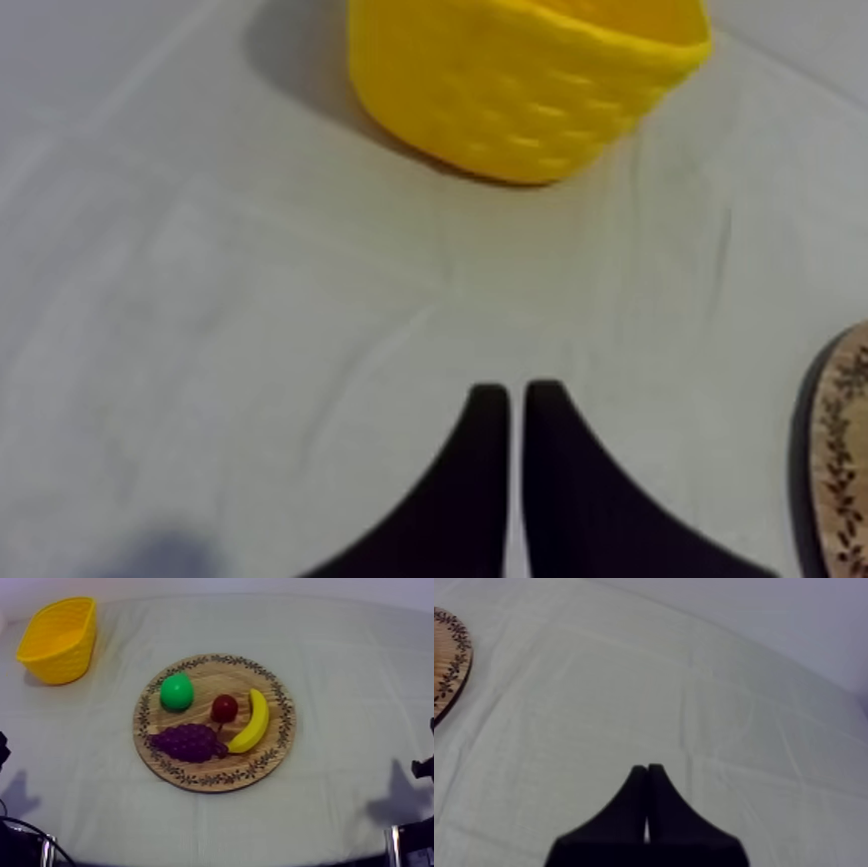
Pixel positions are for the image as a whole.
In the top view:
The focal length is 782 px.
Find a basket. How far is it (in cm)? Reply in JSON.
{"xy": [527, 31], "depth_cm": 33.6}
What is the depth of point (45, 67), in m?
0.371
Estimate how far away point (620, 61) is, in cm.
35.1
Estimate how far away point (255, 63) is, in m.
0.434
